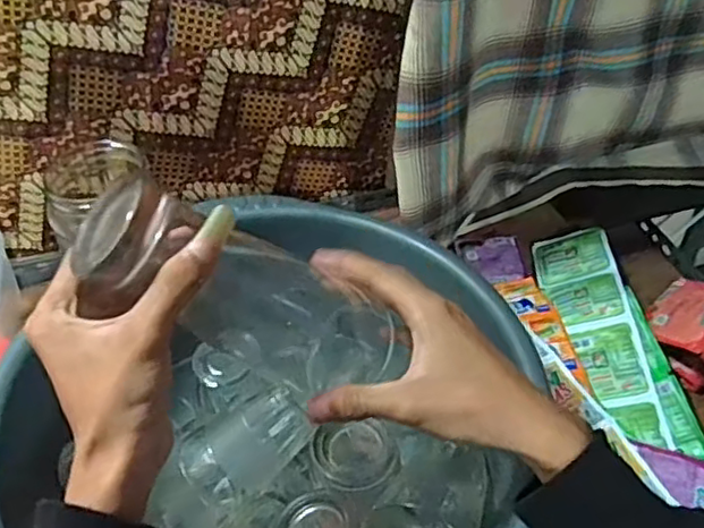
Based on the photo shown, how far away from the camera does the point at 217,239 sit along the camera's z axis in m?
0.324

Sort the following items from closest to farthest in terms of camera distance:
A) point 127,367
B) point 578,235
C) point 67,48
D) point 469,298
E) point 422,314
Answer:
point 127,367 → point 422,314 → point 469,298 → point 67,48 → point 578,235

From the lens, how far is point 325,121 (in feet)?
2.376

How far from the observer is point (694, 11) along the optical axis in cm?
62.2

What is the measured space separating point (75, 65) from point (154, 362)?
0.399 meters

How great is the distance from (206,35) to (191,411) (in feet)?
1.061

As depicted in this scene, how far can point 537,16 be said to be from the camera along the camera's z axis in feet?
1.868

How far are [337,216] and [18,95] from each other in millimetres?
302

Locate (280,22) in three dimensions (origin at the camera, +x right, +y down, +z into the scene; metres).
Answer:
(-0.064, -0.216, 0.634)

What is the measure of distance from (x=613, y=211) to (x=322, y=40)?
371mm

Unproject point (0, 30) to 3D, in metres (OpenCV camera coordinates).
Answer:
(-0.285, -0.190, 0.569)

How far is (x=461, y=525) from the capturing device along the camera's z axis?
457mm

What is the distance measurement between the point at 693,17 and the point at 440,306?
42.3cm

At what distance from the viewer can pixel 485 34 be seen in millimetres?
556

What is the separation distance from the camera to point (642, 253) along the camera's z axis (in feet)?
2.472

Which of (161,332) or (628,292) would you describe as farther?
(628,292)

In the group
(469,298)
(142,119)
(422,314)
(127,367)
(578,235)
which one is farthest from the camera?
(578,235)

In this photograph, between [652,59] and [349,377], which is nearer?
[349,377]

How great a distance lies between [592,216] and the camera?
31.15 inches

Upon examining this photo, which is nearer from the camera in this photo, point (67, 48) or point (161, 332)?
point (161, 332)

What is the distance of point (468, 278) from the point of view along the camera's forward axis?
0.518m

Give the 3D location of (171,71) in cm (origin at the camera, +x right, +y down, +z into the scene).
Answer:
(-16.3, -17.4, 63.9)

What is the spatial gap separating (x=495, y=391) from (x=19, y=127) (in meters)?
0.499
